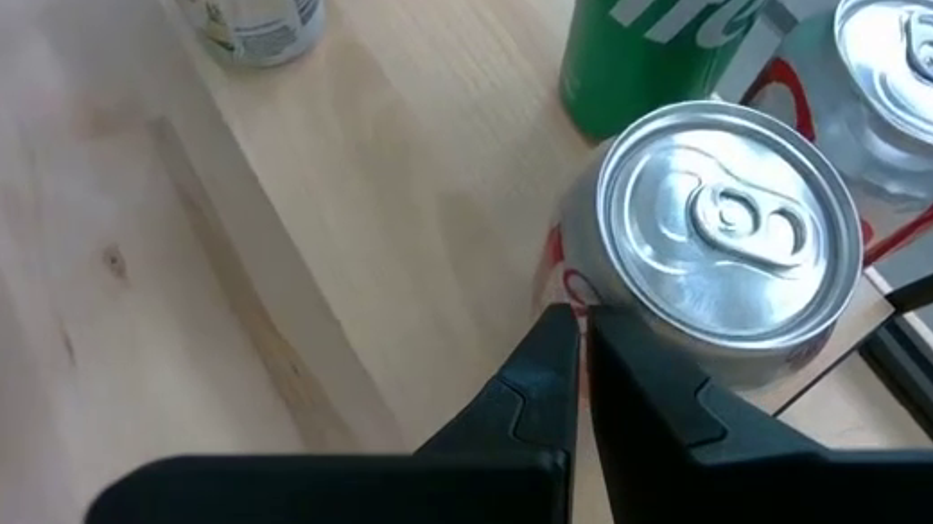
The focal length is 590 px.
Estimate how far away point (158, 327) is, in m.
0.254
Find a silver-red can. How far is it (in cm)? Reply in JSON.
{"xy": [903, 78], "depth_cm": 13.5}
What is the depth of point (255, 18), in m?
0.237
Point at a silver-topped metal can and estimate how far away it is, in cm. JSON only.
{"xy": [704, 239], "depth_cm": 11.4}
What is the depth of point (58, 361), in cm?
24.4
